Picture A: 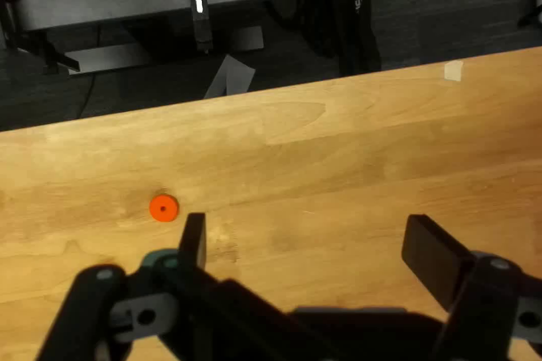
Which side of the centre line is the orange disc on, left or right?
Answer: left
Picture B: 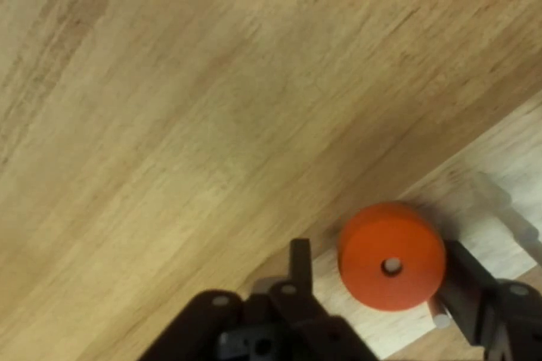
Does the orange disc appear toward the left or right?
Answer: right
